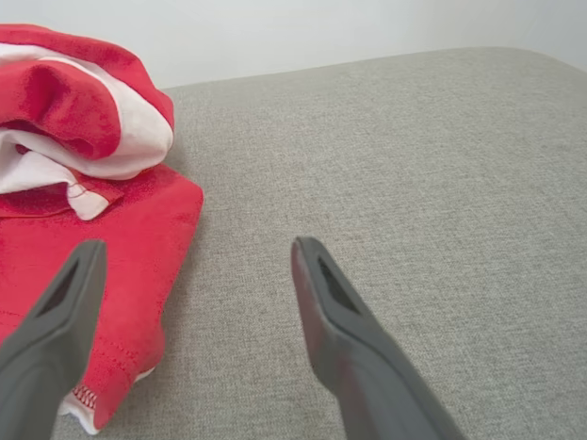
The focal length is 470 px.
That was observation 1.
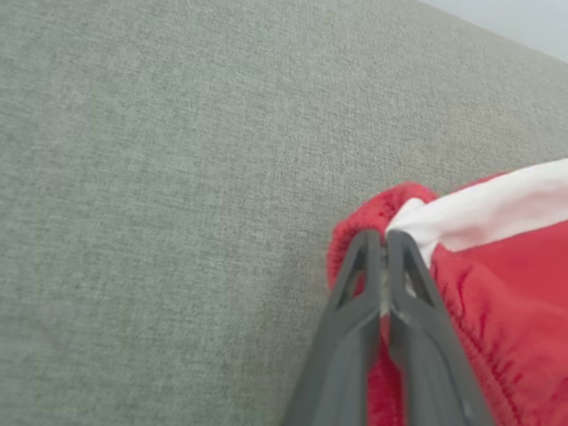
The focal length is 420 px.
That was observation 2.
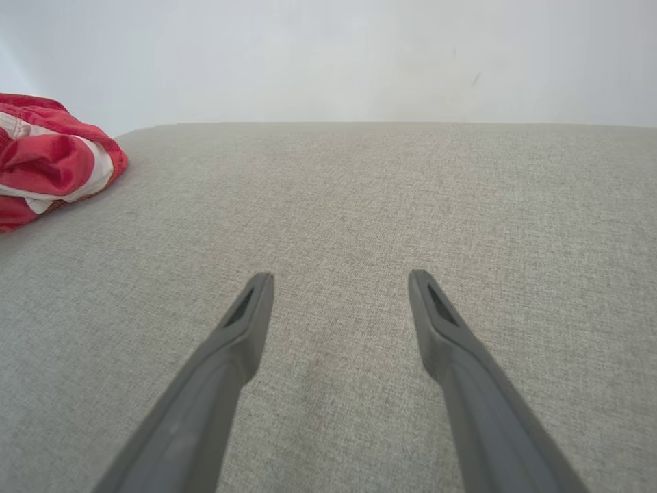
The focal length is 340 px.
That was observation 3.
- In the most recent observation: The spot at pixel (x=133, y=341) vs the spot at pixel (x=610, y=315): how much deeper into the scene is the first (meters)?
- About 0.053 metres
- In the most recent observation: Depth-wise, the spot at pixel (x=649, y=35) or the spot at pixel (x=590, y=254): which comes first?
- The spot at pixel (x=590, y=254)
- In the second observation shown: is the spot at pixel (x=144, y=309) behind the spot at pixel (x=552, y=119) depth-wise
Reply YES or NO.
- NO
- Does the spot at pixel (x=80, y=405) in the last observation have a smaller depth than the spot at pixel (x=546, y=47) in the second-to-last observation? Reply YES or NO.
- YES
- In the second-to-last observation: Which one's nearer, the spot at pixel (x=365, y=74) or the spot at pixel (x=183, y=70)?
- The spot at pixel (x=183, y=70)
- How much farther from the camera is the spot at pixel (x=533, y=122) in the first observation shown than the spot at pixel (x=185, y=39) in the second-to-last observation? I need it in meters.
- 0.147 metres
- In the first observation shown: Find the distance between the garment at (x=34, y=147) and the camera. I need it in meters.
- About 0.194 metres
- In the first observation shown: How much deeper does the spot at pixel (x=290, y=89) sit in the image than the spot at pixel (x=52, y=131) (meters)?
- About 0.230 metres
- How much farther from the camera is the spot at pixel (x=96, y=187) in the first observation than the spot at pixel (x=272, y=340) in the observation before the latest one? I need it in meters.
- 0.072 metres
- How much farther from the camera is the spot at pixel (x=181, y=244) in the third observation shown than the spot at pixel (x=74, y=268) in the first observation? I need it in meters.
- 0.147 metres
